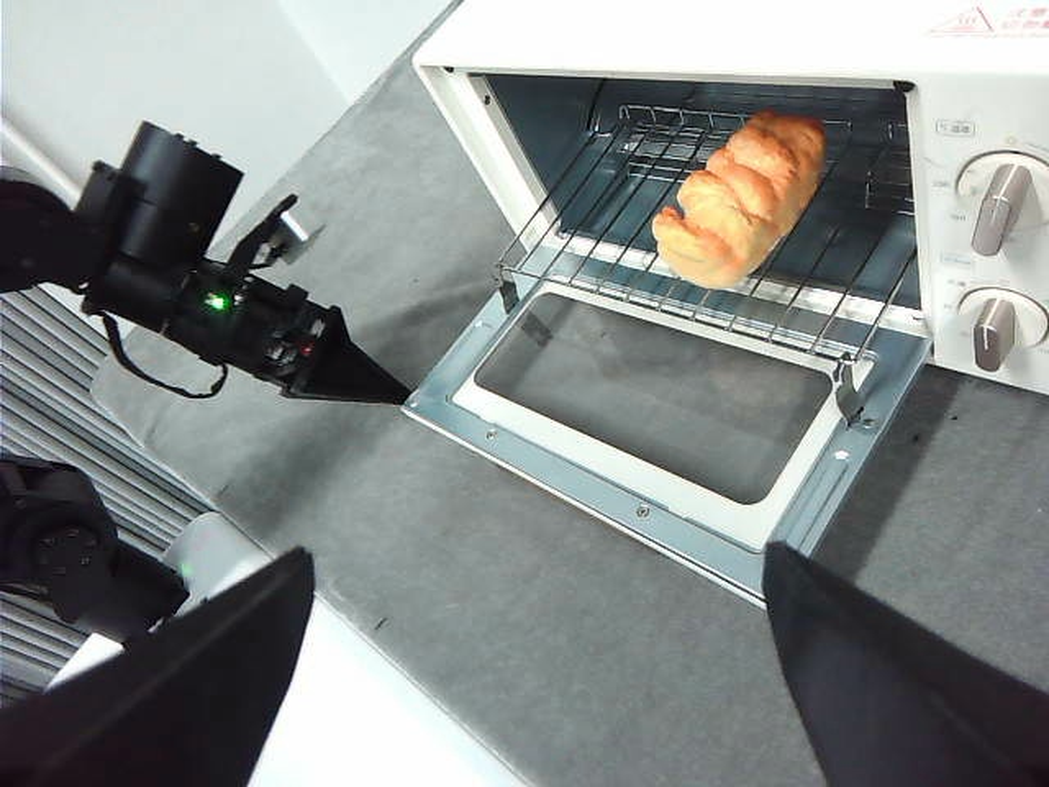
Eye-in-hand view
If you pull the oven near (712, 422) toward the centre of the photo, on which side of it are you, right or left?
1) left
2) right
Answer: 1) left
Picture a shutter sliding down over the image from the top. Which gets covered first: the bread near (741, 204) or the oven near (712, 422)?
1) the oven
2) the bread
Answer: 2) the bread
